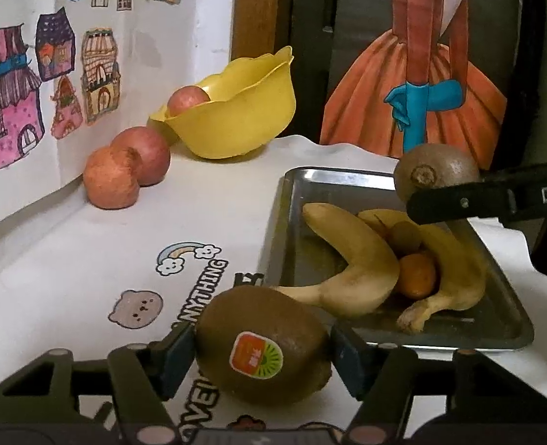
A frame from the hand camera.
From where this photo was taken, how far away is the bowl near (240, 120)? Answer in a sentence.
The distance from the camera to the bowl near (240, 120) comes out to 42.9 cm.

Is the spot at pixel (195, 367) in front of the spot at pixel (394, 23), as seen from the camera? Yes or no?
Yes

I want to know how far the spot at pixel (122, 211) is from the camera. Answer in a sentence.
The distance from the camera to the spot at pixel (122, 211) comes out to 33.7 cm.

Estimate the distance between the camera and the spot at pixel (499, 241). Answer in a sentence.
The spot at pixel (499, 241) lies at roughly 35.2 cm from the camera.

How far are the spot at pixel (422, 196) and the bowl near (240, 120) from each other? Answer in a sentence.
The actual distance between the spot at pixel (422, 196) and the bowl near (240, 120) is close to 29.8 cm.

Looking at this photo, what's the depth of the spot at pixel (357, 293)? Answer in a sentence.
The image puts the spot at pixel (357, 293) at a depth of 21.0 cm.

